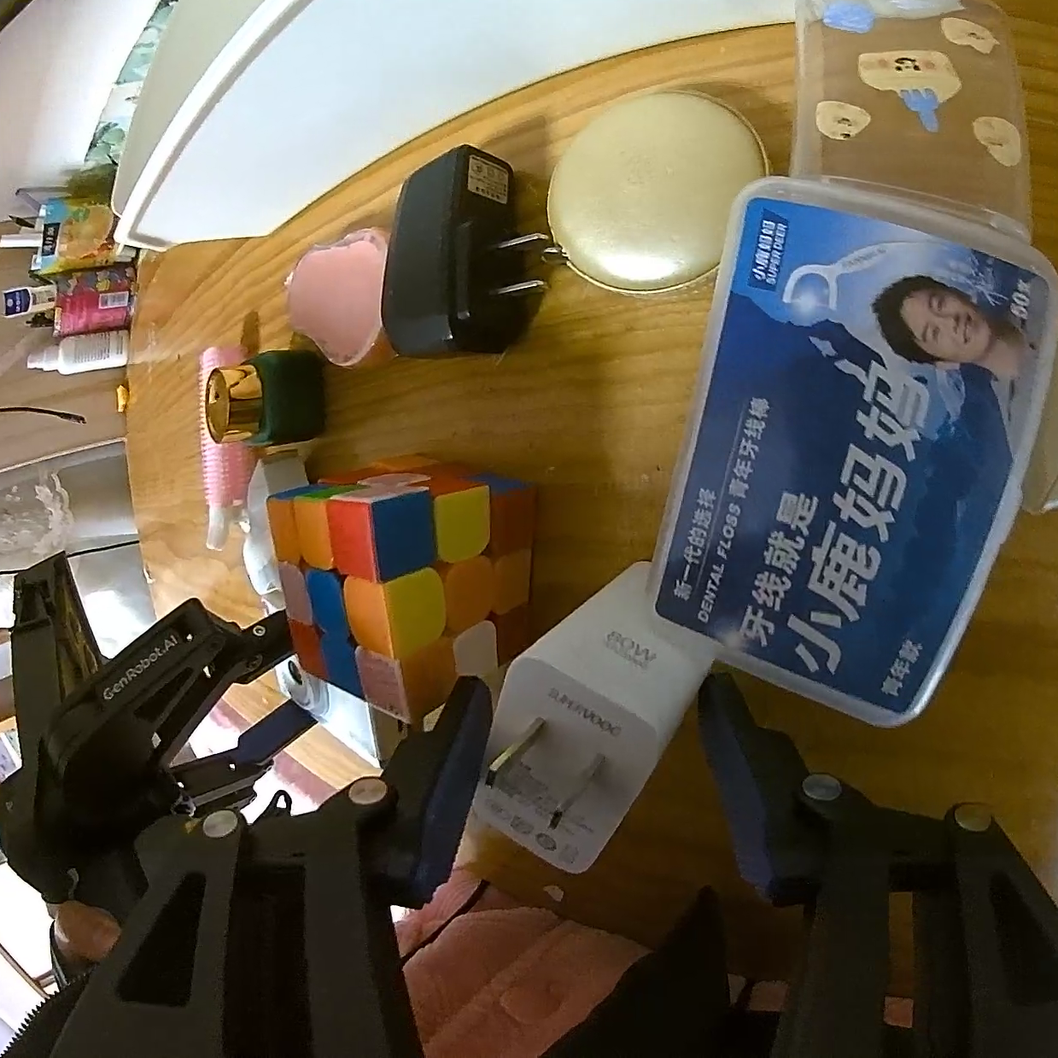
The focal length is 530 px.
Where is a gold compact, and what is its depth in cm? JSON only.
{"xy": [657, 196], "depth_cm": 9.4}
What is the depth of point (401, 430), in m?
0.17
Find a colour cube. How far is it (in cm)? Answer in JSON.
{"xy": [401, 572], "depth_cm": 11.0}
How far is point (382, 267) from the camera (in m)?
0.13
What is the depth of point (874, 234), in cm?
6.3
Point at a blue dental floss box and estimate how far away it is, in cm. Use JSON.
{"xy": [854, 461], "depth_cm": 7.5}
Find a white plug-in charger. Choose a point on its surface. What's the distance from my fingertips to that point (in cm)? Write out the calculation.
Where the fingertips would meet: at (601, 696), depth ≈ 12.9 cm
White plug-in charger: at (589, 734), depth ≈ 8.7 cm
Forward = object depth − fingertip depth = 8.7 − 12.9 = -4.2 cm
Right of the fingertips ≈ -0.2 cm
Down from the fingertips ≈ -0.5 cm
Distance = √(forward² + right² + down²) = √((-4.2)² + (-0.2)² + (-0.5)²) = 4.2 cm
